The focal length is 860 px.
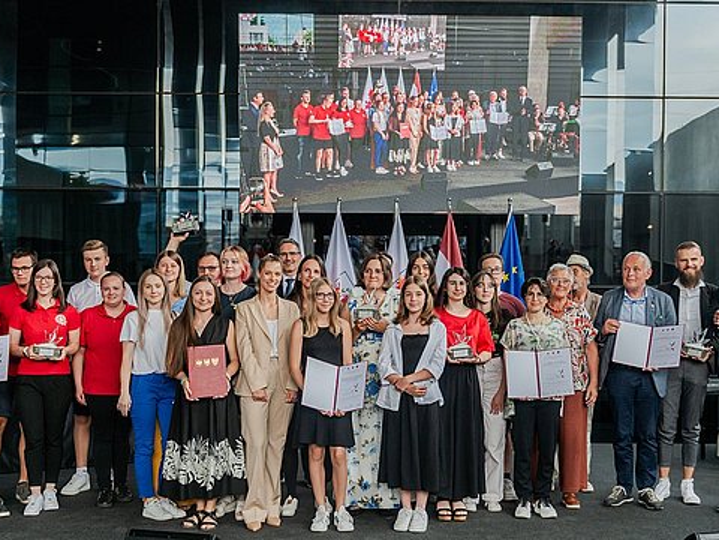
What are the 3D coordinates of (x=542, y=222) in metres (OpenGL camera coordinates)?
(2.02, 0.52, -9.58)

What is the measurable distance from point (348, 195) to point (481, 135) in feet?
5.22

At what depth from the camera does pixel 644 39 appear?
9.71 metres

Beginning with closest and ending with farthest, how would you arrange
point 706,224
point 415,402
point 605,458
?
point 415,402
point 605,458
point 706,224

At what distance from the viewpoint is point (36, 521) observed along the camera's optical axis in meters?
5.70

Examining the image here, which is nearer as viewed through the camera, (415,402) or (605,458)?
(415,402)

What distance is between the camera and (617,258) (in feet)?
31.6

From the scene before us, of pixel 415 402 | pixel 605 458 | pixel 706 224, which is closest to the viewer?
pixel 415 402

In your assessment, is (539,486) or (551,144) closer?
(539,486)

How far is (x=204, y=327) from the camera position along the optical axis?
17.8 ft

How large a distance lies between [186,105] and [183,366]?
16.0ft

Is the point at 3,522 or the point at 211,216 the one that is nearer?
the point at 3,522

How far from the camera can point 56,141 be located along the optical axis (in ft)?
31.1

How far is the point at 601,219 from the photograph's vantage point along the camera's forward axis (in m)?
9.66

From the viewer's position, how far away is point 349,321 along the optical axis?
5586 millimetres

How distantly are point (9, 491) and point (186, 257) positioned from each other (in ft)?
11.6

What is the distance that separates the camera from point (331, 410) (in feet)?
17.6

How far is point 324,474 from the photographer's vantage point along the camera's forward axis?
568 centimetres

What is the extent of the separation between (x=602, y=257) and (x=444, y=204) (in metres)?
1.87

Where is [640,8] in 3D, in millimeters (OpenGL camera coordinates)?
(3122, 2908, -9700)

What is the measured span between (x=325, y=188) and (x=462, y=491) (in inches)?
176

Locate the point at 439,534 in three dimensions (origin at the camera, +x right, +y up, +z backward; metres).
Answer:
(0.50, -1.67, -5.47)

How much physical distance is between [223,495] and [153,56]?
5.67 meters
